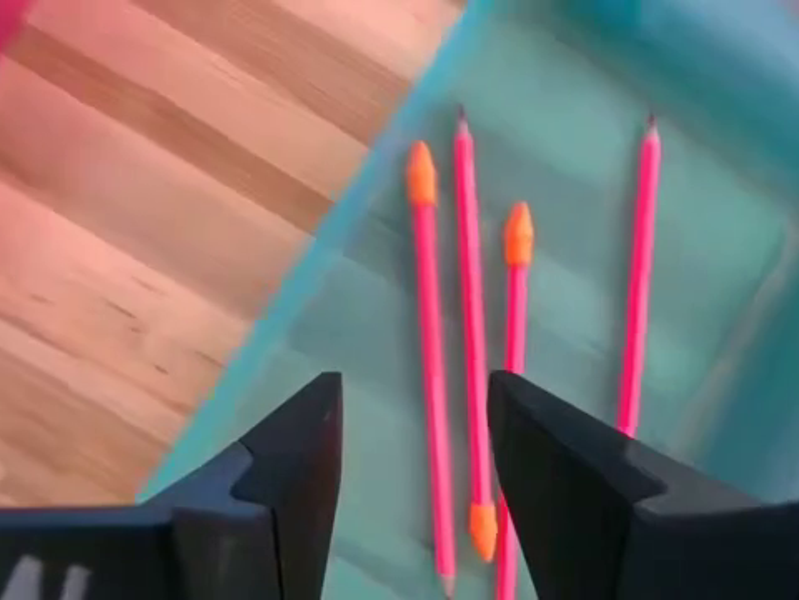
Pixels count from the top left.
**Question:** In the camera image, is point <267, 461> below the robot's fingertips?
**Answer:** Yes.

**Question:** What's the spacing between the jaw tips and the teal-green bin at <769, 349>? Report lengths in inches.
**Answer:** 8.3

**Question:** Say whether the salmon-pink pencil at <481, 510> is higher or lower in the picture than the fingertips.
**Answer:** Lower.

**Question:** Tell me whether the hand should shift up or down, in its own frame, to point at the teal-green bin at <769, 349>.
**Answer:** down

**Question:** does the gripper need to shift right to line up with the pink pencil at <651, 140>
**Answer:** Yes.

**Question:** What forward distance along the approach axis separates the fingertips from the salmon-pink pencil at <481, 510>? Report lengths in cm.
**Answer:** 8.6

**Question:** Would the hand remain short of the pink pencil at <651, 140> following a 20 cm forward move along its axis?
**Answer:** No.

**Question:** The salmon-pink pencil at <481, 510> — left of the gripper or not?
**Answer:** No.

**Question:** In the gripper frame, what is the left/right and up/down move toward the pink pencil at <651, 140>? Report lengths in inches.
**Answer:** right: 4.4, then up: 1.5

